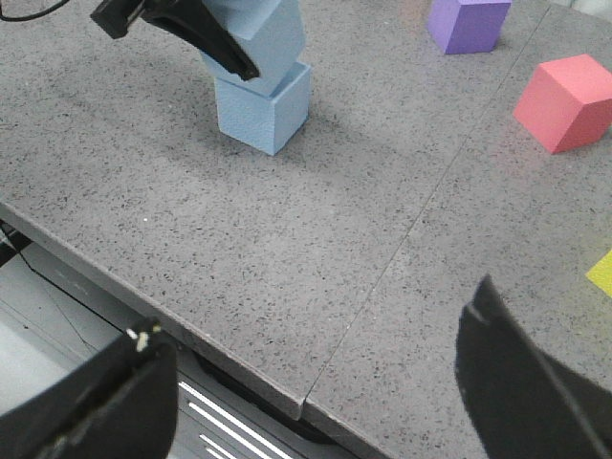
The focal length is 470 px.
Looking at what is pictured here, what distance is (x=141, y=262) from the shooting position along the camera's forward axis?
0.347m

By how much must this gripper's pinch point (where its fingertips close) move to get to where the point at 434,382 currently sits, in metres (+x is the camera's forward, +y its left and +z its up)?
(0.192, -0.083, -0.075)

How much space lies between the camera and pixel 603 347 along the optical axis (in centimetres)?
33.3

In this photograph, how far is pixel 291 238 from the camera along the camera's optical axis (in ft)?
1.214

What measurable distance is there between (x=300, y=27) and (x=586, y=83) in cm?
26.3

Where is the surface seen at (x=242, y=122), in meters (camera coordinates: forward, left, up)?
(0.411, 0.053, 0.083)

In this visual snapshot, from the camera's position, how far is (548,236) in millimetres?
390

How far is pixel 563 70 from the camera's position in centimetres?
43.5

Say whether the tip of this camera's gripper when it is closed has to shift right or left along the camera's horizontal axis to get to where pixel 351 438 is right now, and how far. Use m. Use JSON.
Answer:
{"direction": "right", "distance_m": 0.027}

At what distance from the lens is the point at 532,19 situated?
0.606 metres

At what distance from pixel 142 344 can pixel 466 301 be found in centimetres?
29.5

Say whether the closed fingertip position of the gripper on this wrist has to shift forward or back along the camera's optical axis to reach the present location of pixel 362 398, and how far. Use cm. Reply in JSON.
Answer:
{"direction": "forward", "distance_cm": 18.3}

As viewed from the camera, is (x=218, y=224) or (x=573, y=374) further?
(x=218, y=224)

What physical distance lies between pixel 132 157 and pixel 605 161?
0.438 m

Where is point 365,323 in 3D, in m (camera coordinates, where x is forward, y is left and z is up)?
(0.330, -0.044, -0.074)

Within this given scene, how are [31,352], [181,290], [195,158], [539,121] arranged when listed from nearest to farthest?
[181,290], [195,158], [539,121], [31,352]

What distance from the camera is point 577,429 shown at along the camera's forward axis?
67 mm

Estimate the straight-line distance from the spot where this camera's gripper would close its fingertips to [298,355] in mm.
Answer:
205

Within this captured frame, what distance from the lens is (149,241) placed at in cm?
35.8

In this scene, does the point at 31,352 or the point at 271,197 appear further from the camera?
the point at 31,352

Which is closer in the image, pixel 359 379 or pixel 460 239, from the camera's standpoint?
pixel 359 379

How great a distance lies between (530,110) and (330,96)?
0.639ft

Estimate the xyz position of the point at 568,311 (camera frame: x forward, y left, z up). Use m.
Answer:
(0.349, -0.195, -0.068)

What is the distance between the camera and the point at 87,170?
0.397 meters

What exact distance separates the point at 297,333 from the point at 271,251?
6.9cm

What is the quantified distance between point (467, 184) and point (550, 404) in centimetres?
36.6

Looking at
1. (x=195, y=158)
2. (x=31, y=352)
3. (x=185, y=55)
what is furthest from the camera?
(x=31, y=352)
